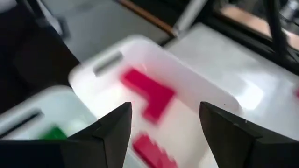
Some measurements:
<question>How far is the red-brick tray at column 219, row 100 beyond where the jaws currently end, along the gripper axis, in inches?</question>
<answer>4.3</answer>
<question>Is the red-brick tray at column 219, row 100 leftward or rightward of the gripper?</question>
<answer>right</answer>
